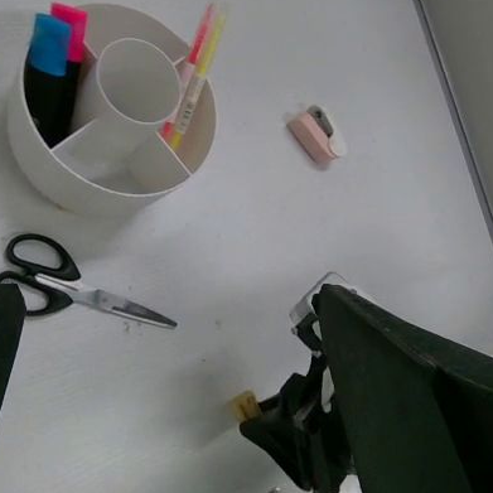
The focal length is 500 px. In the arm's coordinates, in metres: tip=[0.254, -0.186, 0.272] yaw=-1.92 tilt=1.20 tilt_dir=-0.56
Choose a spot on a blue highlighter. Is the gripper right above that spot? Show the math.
Blue highlighter: at (47, 63)
Going straight down, the gripper lands at: (23, 340)
Gap right in the image ≈ -0.015 m (as if seen from straight overhead; perspective puts the point's pixel right of the landing spot)
Gap up in the image ≈ 0.173 m
Image right, in the arm's axes = (cos(yaw), sin(yaw)) = (cos(-1.92), sin(-1.92)) = (-0.342, -0.940)
Image up, in the arm's axes = (-sin(yaw), cos(yaw)) = (0.940, -0.342)
Move = gap right × image right + gap up × image up = -0.015 × (-0.342, -0.940) + 0.173 × (0.940, -0.342) = (0.168, -0.045) m
New position = tip + move = (0.254, -0.186) + (0.168, -0.045) = (0.422, -0.231) m
Distance to move = √(0.168² + (-0.045)²) = 0.174 m
Lined up (within 0.02 m)? 0.174 ≥ 0.02, so no
